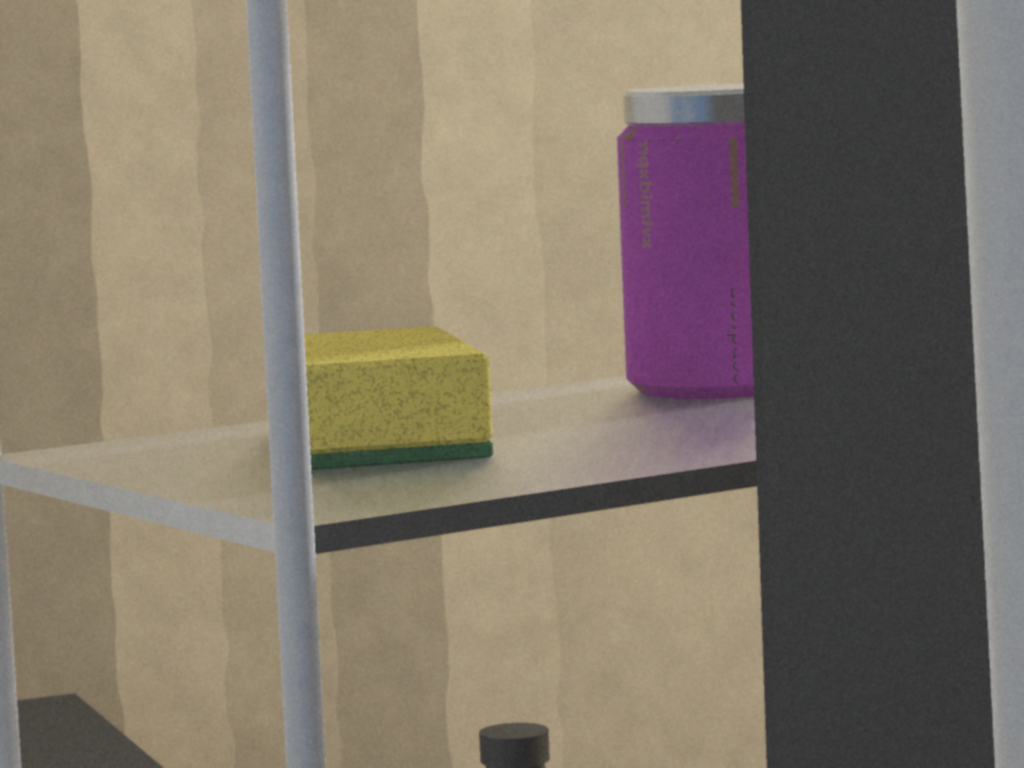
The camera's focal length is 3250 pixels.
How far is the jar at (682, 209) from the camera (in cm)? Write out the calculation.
Physical span: about 13.2 cm
Edge pixels: (679, 86), (689, 398)
Apparent span = sqrt((689 - 679)^2 + (398 - 86)^2) = 312 px
Depth = focal length * physical span / apparent span = 3250 * 13.2 / 312 = 137.5 cm
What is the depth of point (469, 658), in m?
4.153
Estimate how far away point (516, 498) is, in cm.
115.0
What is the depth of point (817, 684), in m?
1.003
